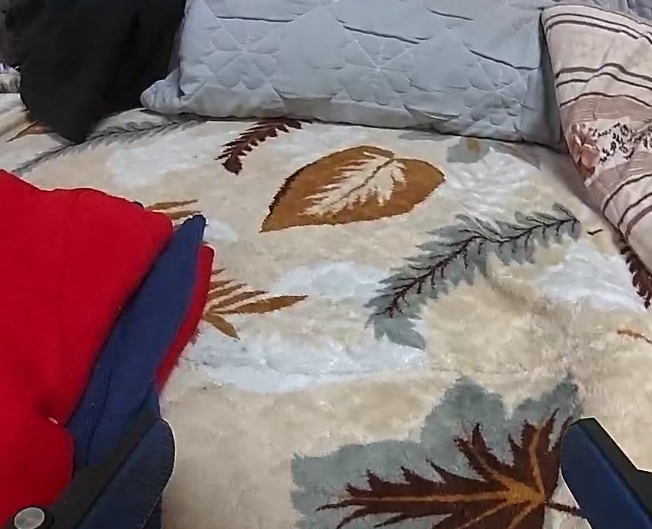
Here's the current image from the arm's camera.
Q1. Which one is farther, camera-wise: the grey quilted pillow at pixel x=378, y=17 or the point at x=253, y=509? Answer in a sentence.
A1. The grey quilted pillow at pixel x=378, y=17 is the farther one.

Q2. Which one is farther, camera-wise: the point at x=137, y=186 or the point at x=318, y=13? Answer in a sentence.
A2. The point at x=318, y=13 is the farther one.

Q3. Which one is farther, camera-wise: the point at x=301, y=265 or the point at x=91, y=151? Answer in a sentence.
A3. The point at x=91, y=151 is the farther one.

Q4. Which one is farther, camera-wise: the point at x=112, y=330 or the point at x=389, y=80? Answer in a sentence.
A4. The point at x=389, y=80 is the farther one.

